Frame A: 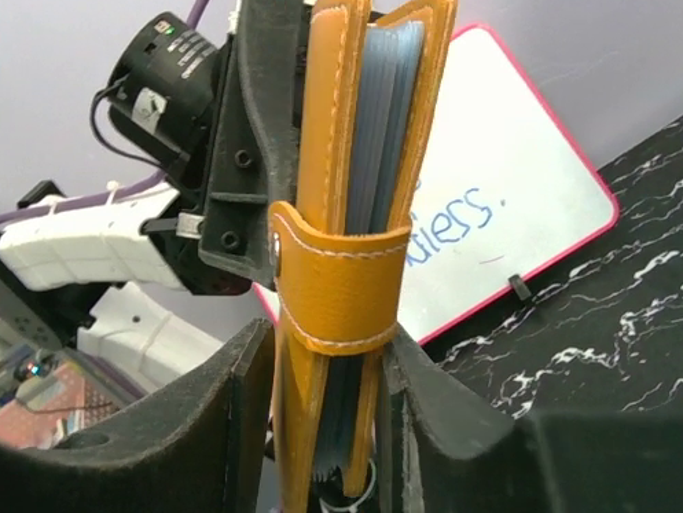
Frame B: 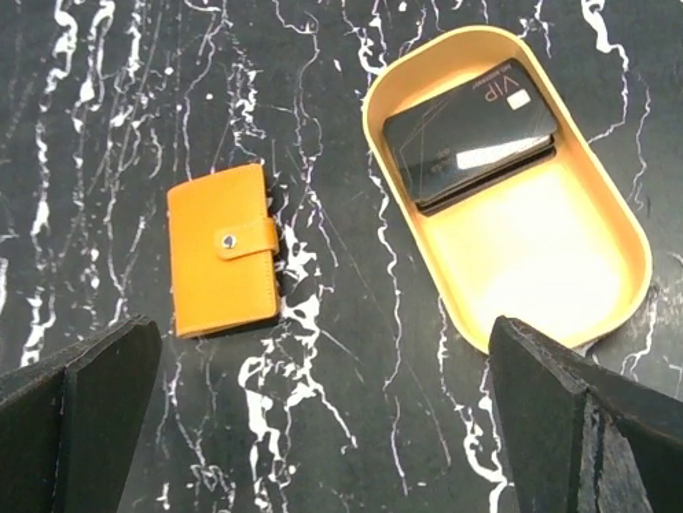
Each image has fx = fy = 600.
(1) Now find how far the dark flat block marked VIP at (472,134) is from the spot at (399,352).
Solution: ~13.5 cm
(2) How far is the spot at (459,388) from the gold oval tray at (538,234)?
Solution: ~9.9 cm
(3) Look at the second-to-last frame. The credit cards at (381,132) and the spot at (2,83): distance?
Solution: ~68.9 cm
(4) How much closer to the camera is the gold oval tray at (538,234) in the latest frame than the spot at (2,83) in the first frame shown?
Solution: 31.7 cm
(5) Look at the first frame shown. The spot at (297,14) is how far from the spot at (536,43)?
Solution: ~64.5 cm
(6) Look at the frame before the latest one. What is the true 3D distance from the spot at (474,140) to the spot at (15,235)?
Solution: ~49.9 cm
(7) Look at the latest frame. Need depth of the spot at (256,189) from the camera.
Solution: ~39.1 cm
